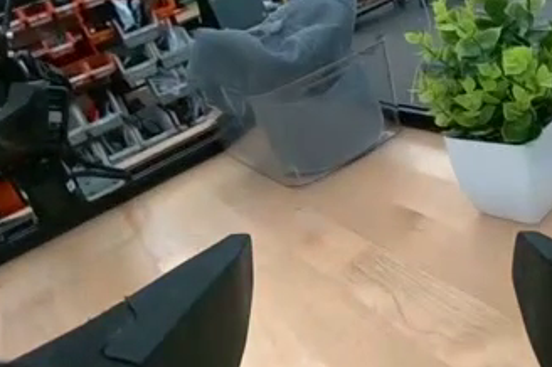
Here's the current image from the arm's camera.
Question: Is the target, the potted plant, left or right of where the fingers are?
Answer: right

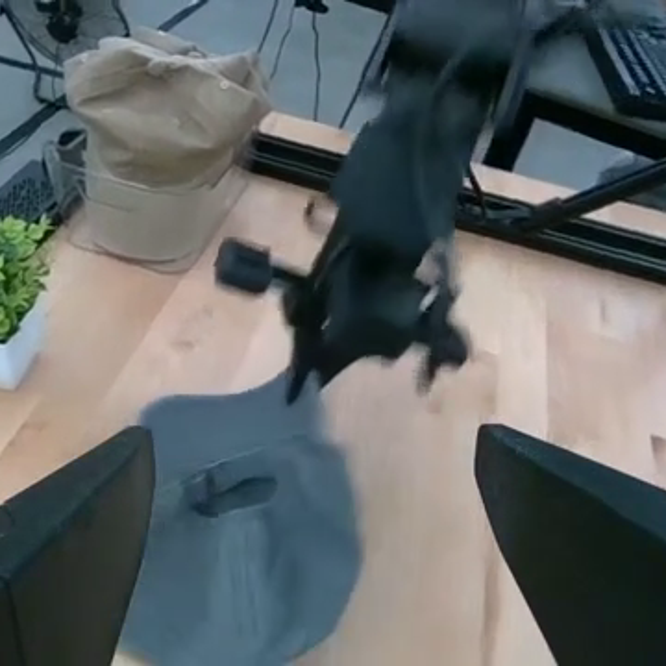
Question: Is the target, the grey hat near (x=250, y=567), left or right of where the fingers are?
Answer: left

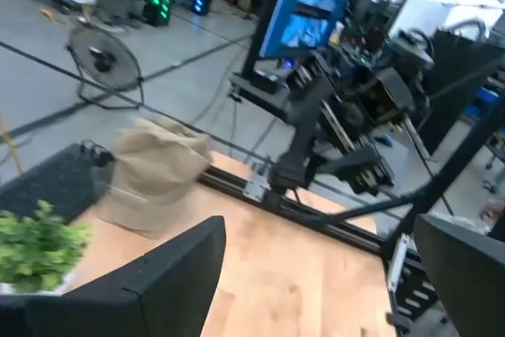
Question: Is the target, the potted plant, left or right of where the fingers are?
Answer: left

